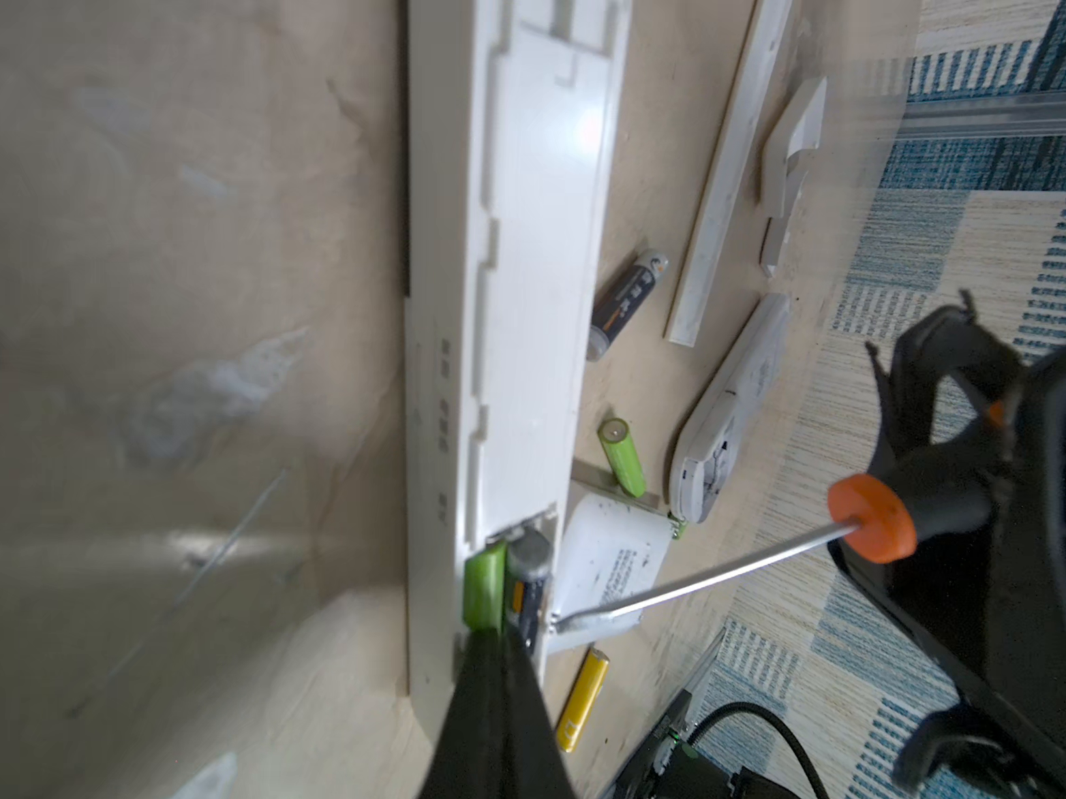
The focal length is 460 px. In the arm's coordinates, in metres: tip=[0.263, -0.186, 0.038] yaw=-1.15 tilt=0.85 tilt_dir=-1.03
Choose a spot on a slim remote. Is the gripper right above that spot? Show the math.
Slim remote: pixel (732, 406)
Where the gripper would land: (411, 594)
Offset right in the image ~ 0.189 m
Offset up in the image ~ -0.008 m, after correcting for the viewing angle (in raw pixels, the point is above the landing spot)
Image right, in the arm's axes = (cos(yaw), sin(yaw)) = (cos(-1.15), sin(-1.15)) = (0.408, -0.913)
Image up, in the arm's axes = (-sin(yaw), cos(yaw)) = (0.913, 0.408)
Move = offset right * image right + offset up * image up = 0.189 * (0.408, -0.913) + (-0.008) * (0.913, 0.408) = (0.070, -0.176) m
Goal = tip + move = (0.263, -0.186) + (0.070, -0.176) = (0.333, -0.362) m
Length of the move = sqrt(0.070**2 + (-0.176)**2) = 0.189 m
Lined up (within 0.02 m)? 0.189 >= 0.02, so no
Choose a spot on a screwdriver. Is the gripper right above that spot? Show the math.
Screwdriver: pixel (718, 575)
Where the gripper would land: (411, 594)
Offset right in the image ~ 0.069 m
Offset up in the image ~ -0.011 m, after correcting for the viewing angle (in raw pixels, the point is above the landing spot)
Image right, in the arm's axes = (cos(yaw), sin(yaw)) = (cos(-1.15), sin(-1.15)) = (0.408, -0.913)
Image up, in the arm's axes = (-sin(yaw), cos(yaw)) = (0.913, 0.408)
Move = offset right * image right + offset up * image up = 0.069 * (0.408, -0.913) + (-0.011) * (0.913, 0.408) = (0.018, -0.067) m
Goal = tip + move = (0.263, -0.186) + (0.018, -0.067) = (0.281, -0.253) m
Length of the move = sqrt(0.018**2 + (-0.067)**2) = 0.069 m
Lined up (within 0.02 m)? 0.069 >= 0.02, so no
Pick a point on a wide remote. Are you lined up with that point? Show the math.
Wide remote: pixel (608, 558)
Where the gripper would land: (411, 594)
Offset right in the image ~ 0.067 m
Offset up in the image ~ -0.022 m, after correcting for the viewing angle (in raw pixels, the point is above the landing spot)
Image right, in the arm's axes = (cos(yaw), sin(yaw)) = (cos(-1.15), sin(-1.15)) = (0.408, -0.913)
Image up, in the arm's axes = (-sin(yaw), cos(yaw)) = (0.913, 0.408)
Move = offset right * image right + offset up * image up = 0.067 * (0.408, -0.913) + (-0.022) * (0.913, 0.408) = (0.007, -0.070) m
Goal = tip + move = (0.263, -0.186) + (0.007, -0.070) = (0.270, -0.256) m
Length of the move = sqrt(0.007**2 + (-0.070)**2) = 0.070 m
Lined up (within 0.02 m)? 0.070 >= 0.02, so no
